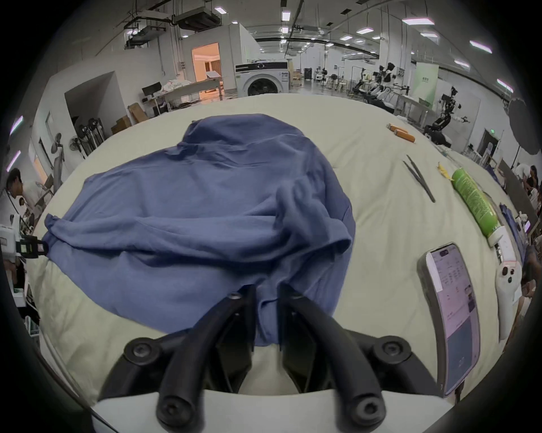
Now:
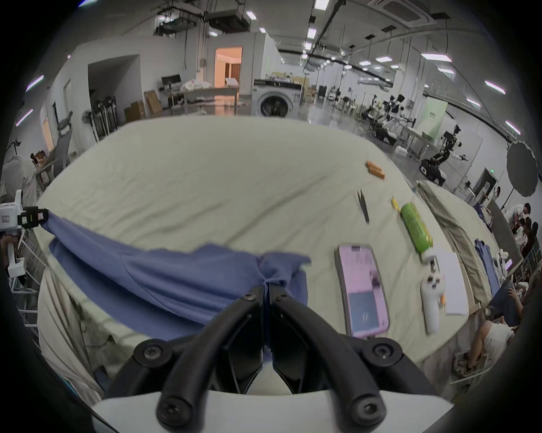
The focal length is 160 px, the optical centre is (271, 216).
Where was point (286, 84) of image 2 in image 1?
[270, 64]
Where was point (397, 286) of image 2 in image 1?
[482, 294]
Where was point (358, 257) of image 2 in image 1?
[451, 268]
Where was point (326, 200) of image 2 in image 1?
[372, 174]
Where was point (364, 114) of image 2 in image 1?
[355, 89]
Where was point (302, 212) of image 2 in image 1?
hidden
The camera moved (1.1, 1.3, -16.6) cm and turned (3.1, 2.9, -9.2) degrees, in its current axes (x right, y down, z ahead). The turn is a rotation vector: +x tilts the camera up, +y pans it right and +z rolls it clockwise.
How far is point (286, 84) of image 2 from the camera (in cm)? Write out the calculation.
In image 1: (270, 64)
Lens distortion: too large to triangulate
Depth by eye ≈ 145.9 cm
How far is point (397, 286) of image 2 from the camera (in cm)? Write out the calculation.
In image 1: (482, 294)
Lens distortion: too large to triangulate
Depth by eye ≈ 22.6 cm
